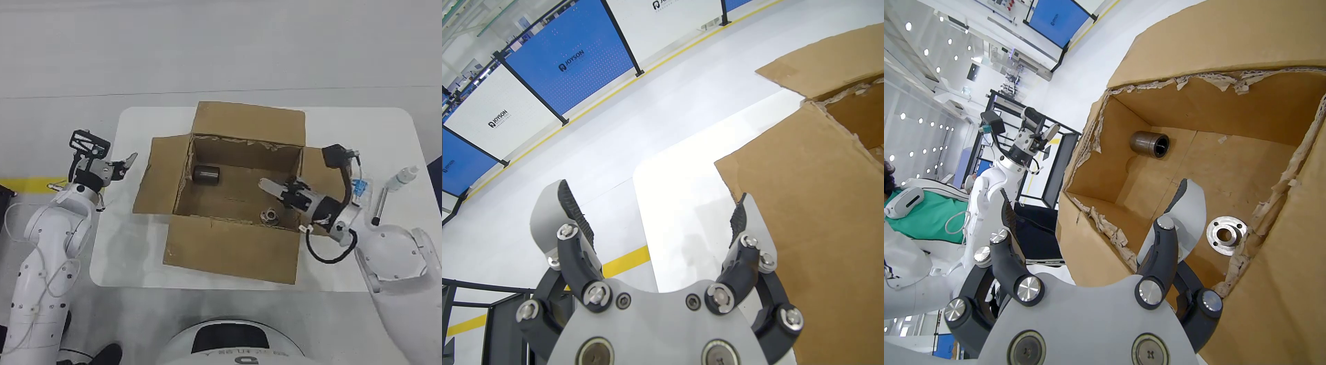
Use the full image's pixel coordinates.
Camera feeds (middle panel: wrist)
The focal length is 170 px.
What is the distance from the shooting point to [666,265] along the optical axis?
28.9cm

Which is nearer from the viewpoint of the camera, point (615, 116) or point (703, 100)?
point (703, 100)

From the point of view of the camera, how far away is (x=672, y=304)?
2.48 inches

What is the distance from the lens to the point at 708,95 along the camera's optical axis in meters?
1.564

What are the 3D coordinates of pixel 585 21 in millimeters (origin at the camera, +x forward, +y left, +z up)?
(1866, 872, 2011)

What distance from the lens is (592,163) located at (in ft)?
5.707

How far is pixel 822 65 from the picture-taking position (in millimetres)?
189

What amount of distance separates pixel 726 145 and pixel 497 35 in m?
3.521

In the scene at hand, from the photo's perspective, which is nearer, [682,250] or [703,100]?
[682,250]

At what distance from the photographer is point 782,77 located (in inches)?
8.28

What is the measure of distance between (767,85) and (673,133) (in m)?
0.881

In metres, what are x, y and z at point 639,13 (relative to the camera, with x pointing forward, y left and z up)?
(1.937, 0.215, 2.178)

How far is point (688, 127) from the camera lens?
144.7cm

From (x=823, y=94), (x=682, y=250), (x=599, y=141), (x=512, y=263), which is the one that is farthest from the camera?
(x=599, y=141)

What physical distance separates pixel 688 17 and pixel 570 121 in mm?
2251

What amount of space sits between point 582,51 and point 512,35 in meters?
1.058

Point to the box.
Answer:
(792, 184)

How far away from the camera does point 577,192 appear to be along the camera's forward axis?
160.2 centimetres
